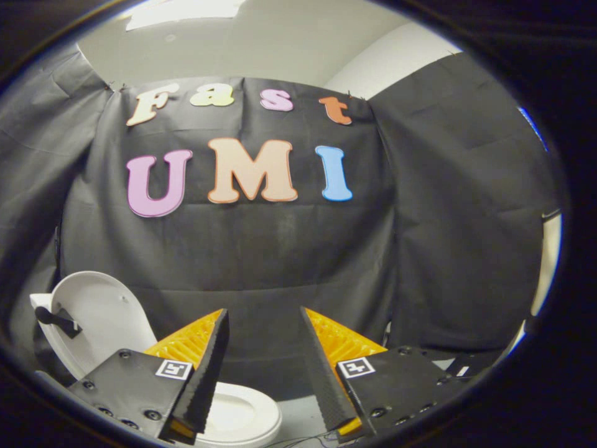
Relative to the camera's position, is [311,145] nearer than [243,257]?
No

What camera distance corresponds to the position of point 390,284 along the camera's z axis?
94.1cm

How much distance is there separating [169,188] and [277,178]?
41.4 cm

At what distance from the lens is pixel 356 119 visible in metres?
1.07

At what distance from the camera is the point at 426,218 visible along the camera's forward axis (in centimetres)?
88.5

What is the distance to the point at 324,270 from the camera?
2.658 feet

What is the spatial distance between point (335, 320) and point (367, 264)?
0.32 metres

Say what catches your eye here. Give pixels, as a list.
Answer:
- seat (244, 417)

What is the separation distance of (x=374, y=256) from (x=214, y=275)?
0.71 meters

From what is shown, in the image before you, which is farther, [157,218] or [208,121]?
[208,121]

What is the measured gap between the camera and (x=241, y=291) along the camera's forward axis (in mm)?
681

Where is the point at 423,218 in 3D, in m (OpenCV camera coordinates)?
(0.645, -0.038, 0.901)

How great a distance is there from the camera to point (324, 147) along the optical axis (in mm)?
894

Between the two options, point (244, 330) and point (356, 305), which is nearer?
point (244, 330)

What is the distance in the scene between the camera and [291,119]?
875 millimetres

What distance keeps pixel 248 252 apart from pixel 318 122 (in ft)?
2.65

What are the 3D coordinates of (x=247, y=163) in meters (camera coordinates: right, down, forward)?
(-0.186, -0.265, 0.730)

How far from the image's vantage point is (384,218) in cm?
98.1
